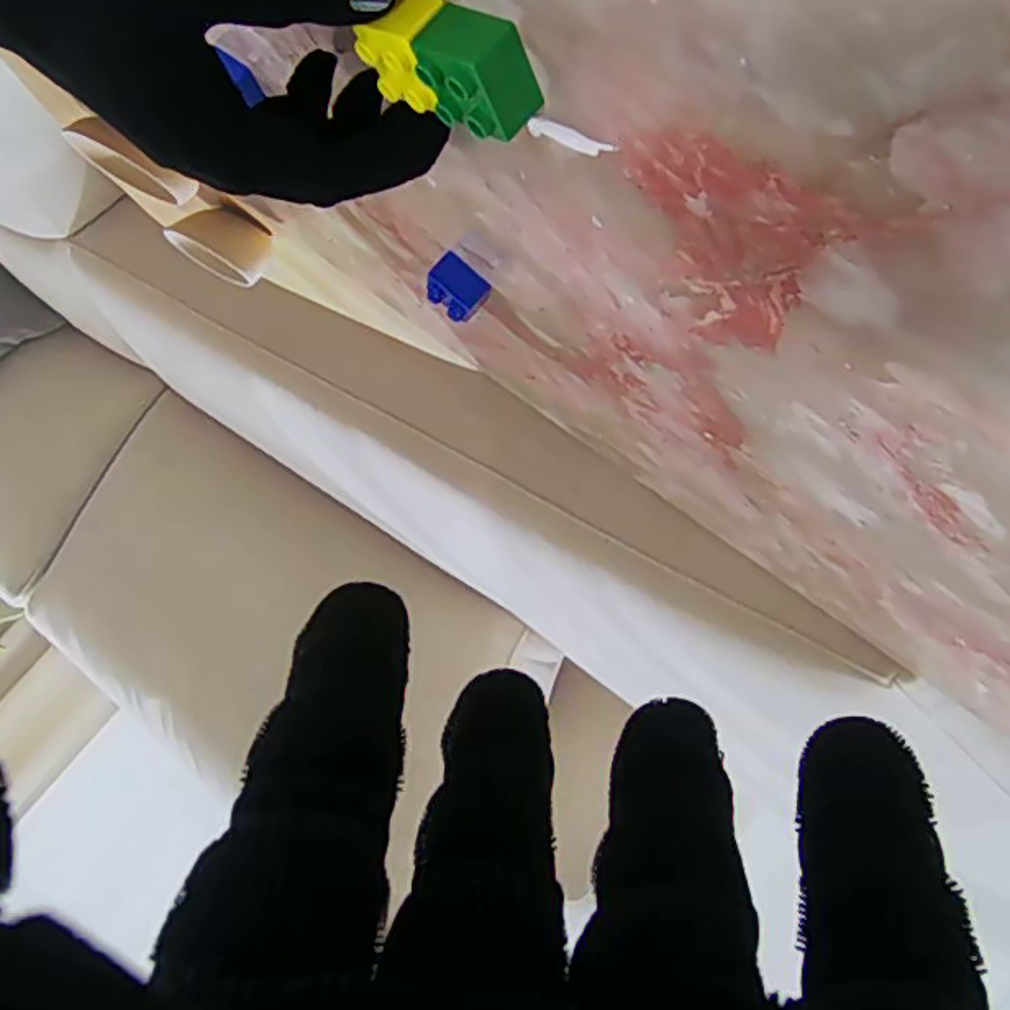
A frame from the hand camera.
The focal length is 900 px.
- how wide the small green block at column 468, row 46 is in cm? Answer in a sentence.
- Measured across, the small green block at column 468, row 46 comes to 3.1 cm.
